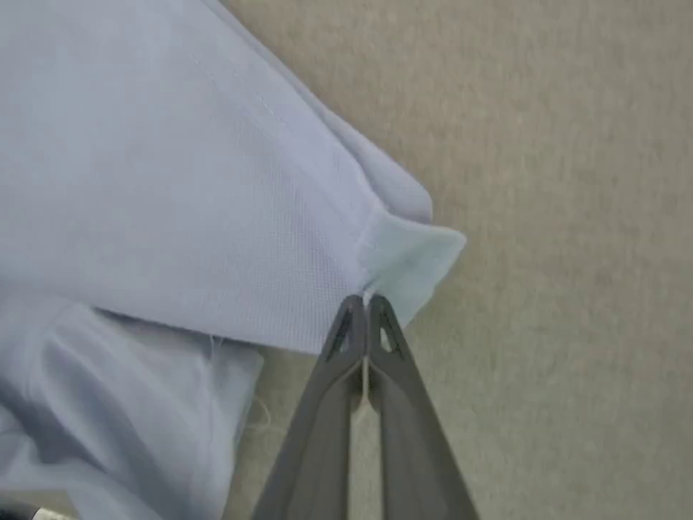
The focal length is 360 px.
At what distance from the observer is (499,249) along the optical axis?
0.464 feet

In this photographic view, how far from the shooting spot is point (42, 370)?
0.166 m

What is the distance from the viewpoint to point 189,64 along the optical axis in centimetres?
16.2

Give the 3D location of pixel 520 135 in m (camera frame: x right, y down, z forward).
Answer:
(0.073, -0.052, 0.144)

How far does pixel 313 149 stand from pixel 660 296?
0.511 ft

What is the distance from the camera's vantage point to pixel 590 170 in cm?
14.1

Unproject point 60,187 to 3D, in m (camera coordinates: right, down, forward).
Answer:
(-0.133, -0.034, 0.168)

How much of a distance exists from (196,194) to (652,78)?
0.211 m

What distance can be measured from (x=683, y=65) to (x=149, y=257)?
258 mm

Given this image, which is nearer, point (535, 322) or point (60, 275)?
point (535, 322)

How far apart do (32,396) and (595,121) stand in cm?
28.4

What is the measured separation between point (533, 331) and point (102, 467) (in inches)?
7.65

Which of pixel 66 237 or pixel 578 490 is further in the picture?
pixel 66 237

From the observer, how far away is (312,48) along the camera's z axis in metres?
0.155

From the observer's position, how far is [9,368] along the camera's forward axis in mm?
172

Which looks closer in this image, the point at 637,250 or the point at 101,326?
the point at 637,250

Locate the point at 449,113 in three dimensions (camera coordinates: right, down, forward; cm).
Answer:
(4.4, -6.2, 14.8)

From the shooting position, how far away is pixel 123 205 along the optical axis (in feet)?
0.545

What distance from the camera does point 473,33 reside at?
15.2 centimetres

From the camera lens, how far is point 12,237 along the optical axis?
168 millimetres

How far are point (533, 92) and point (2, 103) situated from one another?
0.247 metres
